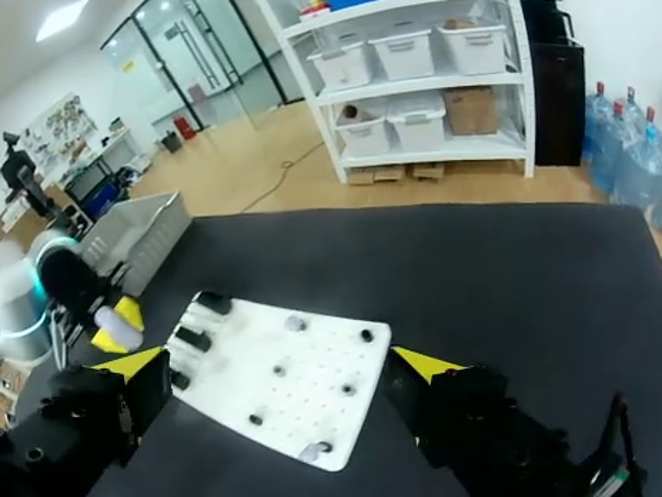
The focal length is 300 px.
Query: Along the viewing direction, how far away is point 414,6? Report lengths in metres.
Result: Its depth is about 1.28 meters.
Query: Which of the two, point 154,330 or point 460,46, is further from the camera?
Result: Point 460,46.
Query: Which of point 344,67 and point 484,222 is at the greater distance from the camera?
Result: Point 344,67 lies farther out.
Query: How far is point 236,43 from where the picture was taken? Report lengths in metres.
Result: About 2.95 meters.
